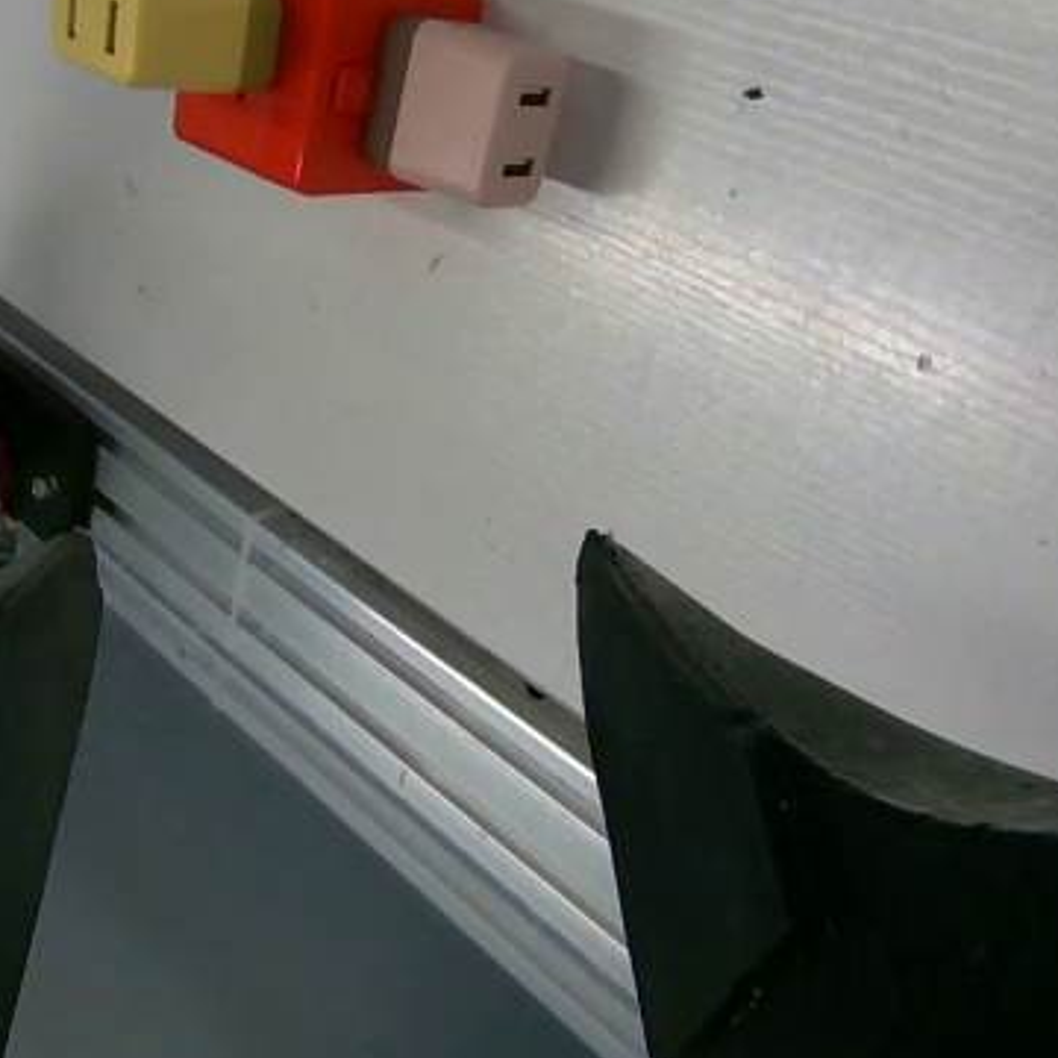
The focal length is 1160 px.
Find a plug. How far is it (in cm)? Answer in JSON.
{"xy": [145, 24], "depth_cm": 27.0}
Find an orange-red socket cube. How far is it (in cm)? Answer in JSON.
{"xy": [295, 130], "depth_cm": 30.1}
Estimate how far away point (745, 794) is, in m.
0.08
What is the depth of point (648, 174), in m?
0.29
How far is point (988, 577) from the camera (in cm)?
25.1
